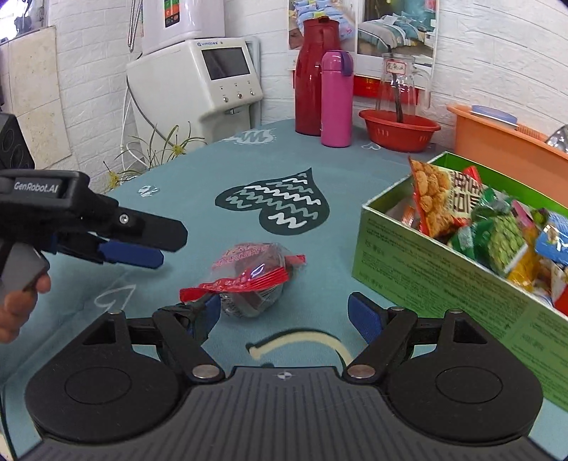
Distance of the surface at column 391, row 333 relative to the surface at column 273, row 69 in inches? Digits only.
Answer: 31.5
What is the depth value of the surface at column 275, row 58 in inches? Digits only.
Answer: 26.1
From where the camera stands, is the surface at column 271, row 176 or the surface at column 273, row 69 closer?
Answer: surface at column 271, row 176
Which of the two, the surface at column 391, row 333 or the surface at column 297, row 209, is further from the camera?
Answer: surface at column 297, row 209
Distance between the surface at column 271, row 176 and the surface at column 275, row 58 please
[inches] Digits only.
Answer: 20.0
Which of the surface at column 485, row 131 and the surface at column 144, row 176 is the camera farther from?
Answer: surface at column 144, row 176
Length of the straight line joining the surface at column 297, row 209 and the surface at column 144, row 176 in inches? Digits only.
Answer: 12.0
